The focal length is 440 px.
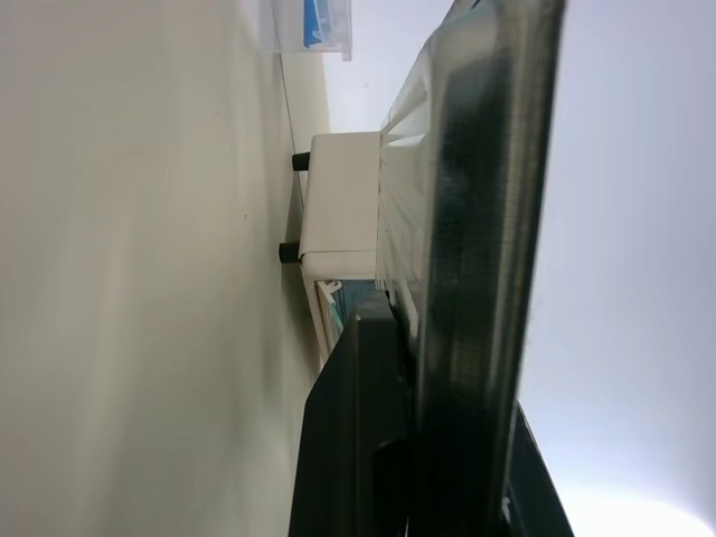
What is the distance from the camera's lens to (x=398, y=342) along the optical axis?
69 mm

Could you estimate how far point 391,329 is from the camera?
70 mm

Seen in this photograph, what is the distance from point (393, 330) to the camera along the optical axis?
0.070 meters
